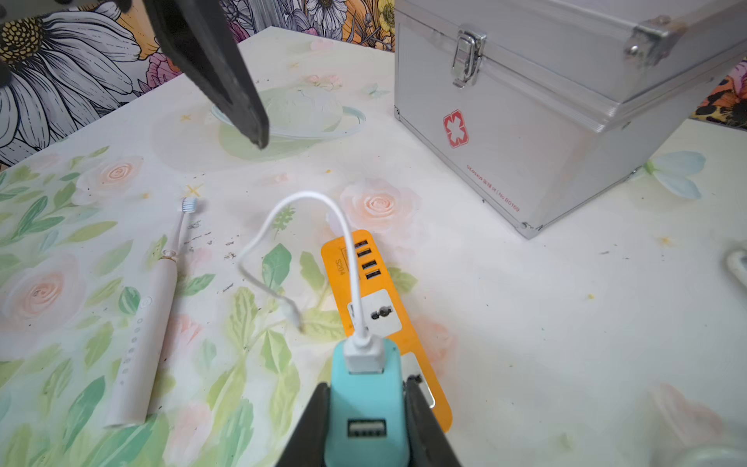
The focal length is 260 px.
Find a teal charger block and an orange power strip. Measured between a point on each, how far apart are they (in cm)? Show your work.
Teal charger block: pixel (367, 433), depth ≈ 7.2 cm
Orange power strip: pixel (385, 313), depth ≈ 19.7 cm
Difference in the image plane ≈ 1.4 cm
Depth difference = 19.7 - 7.2 = 12.5 cm
Straight-line distance = √(difference in the image plane² + depth difference²) = √(1.4² + 12.5²) = 12.6 cm
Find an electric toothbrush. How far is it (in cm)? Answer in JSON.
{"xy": [133, 385], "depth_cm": 20.2}
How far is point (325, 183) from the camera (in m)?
0.323
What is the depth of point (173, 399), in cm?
20.8
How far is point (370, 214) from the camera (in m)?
0.291
